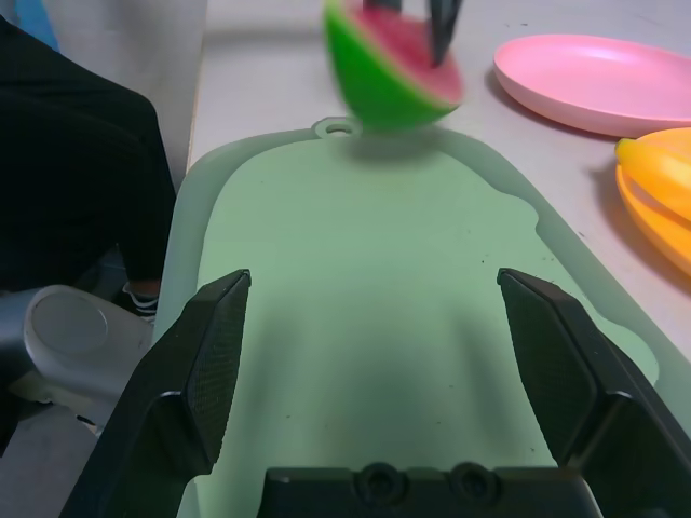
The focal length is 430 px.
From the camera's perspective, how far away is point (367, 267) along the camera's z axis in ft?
0.686

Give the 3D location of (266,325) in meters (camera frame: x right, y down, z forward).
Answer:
(-0.031, 0.029, 0.182)

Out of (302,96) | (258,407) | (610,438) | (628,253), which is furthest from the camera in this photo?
(302,96)

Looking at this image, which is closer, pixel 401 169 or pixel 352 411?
pixel 352 411

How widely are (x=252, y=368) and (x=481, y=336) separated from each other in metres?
0.097

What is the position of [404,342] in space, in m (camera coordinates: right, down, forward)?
(0.027, 0.036, 0.180)

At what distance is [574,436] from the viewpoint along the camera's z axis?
0.083 metres

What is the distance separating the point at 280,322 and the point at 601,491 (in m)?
0.129

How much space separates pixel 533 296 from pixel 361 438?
8.2cm

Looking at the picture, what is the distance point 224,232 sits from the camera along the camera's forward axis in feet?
0.726

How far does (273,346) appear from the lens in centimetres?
17.5

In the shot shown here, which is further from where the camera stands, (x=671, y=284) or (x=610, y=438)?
(x=671, y=284)

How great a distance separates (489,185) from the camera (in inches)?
10.31

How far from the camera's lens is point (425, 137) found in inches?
11.86

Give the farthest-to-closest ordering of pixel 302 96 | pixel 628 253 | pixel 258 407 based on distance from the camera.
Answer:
pixel 302 96, pixel 628 253, pixel 258 407

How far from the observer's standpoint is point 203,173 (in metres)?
0.264

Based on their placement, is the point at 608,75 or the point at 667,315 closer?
the point at 667,315

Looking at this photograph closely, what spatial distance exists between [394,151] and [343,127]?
0.049m

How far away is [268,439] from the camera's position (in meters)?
0.149

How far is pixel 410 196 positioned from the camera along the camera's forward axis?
250mm

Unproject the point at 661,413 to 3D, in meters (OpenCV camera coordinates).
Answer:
(0.054, 0.026, 0.071)

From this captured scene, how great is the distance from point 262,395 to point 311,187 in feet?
0.430

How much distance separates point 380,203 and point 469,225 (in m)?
0.051
